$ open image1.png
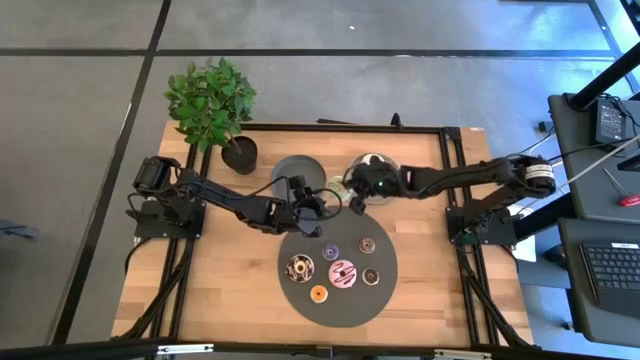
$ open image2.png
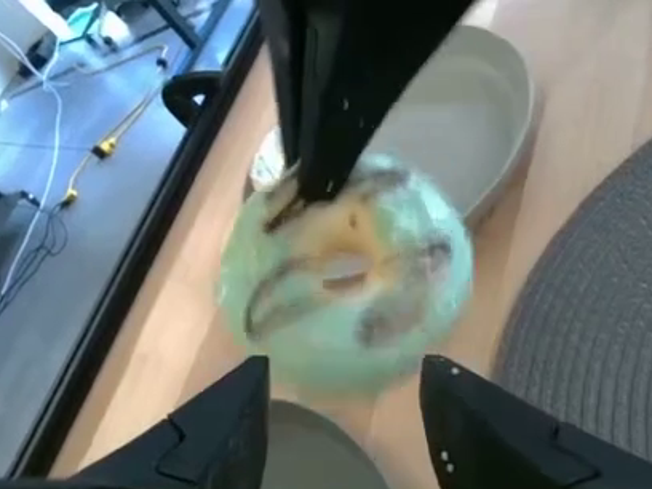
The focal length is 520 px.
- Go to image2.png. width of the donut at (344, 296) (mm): 76
